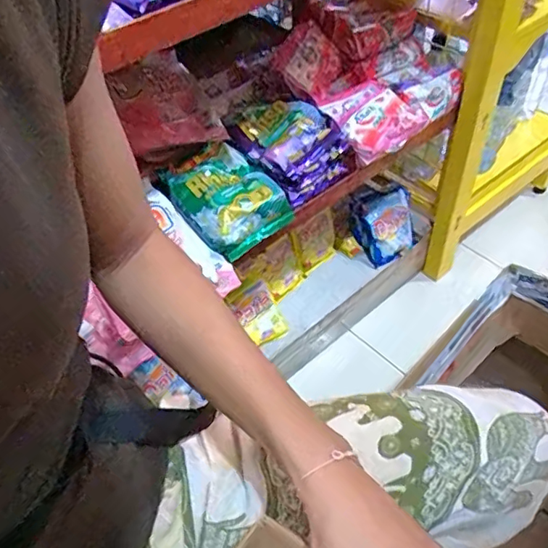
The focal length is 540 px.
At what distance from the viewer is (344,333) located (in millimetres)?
1244

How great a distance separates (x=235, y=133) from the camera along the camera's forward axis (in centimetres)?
85.5

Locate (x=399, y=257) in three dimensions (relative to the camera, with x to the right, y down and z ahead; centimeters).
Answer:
(28.5, -3.7, 122.7)

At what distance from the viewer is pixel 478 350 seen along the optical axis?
0.992 metres

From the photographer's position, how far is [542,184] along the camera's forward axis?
155.0 cm

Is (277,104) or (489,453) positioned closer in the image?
(489,453)

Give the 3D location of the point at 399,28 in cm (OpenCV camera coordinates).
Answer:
(23.6, -46.0, 101.5)

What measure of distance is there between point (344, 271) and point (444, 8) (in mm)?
574

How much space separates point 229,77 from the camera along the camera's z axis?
99.0cm

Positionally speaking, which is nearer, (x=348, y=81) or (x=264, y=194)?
(x=264, y=194)

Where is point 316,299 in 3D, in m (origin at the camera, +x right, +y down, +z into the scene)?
(0.099, 0.058, 1.267)

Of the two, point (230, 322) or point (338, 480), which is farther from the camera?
point (230, 322)

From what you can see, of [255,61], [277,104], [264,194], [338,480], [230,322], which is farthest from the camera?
[255,61]

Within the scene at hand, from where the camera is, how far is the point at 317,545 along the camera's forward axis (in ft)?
0.975

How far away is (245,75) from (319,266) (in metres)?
0.462

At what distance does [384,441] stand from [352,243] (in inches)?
32.78

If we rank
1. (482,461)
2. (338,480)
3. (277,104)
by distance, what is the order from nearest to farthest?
(338,480) < (482,461) < (277,104)

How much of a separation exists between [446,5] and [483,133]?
242 millimetres

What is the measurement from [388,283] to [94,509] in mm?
971

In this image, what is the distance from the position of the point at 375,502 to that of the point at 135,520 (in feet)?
0.559

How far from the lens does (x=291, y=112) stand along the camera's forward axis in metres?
0.864

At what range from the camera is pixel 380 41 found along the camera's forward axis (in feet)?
3.216

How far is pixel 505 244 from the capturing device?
175.8cm
